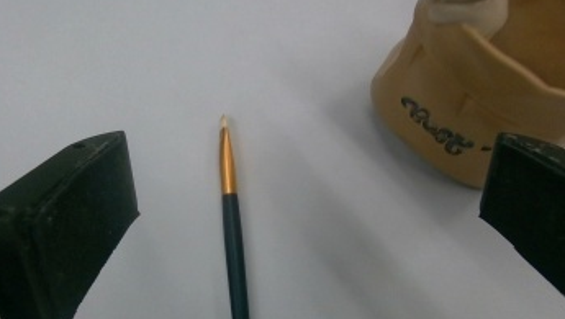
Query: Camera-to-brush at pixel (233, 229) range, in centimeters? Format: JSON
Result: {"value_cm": 16.1}
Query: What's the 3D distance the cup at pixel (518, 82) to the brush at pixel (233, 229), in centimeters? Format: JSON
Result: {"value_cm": 12.2}
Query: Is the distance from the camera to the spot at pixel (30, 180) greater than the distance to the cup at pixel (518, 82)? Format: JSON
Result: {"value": false}
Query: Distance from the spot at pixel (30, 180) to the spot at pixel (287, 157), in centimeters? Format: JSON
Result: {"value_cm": 12.1}
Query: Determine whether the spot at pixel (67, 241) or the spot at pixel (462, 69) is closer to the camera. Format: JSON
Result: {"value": "spot at pixel (67, 241)"}
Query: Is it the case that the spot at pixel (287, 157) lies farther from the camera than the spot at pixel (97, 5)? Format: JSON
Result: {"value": false}
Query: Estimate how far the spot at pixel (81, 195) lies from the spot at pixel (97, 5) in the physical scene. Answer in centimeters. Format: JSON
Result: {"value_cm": 20.2}
